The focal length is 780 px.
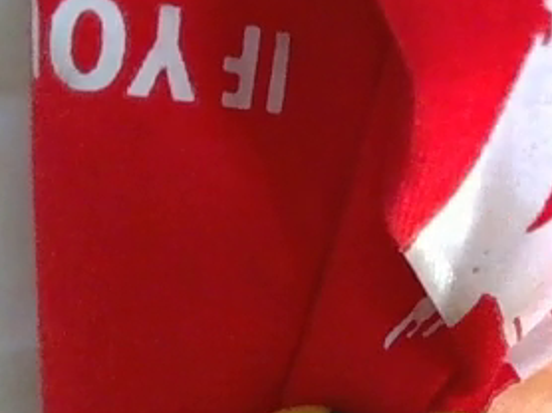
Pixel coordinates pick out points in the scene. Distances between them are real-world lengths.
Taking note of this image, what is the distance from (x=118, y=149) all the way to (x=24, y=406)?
1.23 inches

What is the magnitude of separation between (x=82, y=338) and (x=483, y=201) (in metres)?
0.046

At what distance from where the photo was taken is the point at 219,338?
8.9 centimetres

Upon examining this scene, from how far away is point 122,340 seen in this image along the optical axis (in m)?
0.087

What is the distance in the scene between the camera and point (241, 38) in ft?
0.267

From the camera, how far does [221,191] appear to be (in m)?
0.085

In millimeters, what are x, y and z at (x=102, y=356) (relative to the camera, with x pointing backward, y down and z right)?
(-87, 16, -18)

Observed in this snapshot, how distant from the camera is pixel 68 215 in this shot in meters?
0.084

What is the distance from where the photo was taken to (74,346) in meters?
0.087

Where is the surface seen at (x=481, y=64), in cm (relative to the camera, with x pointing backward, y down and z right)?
(-8.1, -1.5, 2.2)

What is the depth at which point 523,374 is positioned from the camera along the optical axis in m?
0.097

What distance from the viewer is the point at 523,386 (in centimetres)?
9.8

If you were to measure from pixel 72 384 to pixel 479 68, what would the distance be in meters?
0.055

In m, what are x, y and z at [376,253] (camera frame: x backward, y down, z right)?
(-0.086, 0.005, 0.011)

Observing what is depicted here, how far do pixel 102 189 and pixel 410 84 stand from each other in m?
0.034

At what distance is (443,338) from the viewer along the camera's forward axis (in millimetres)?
87
